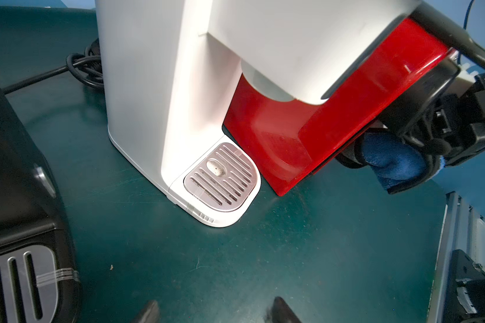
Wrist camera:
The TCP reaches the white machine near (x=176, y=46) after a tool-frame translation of 2.4 centimetres left, 10.2 centimetres up and 8.1 centimetres forward.
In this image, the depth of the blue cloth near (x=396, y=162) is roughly 22.8 centimetres.
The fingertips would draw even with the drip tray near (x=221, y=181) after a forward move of 14.0 centimetres.
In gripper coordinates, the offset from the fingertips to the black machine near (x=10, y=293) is 14.1 centimetres left, 3.8 centimetres down and 2.5 centimetres forward.
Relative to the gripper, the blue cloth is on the right.
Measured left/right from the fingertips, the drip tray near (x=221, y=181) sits 0.7 centimetres right.
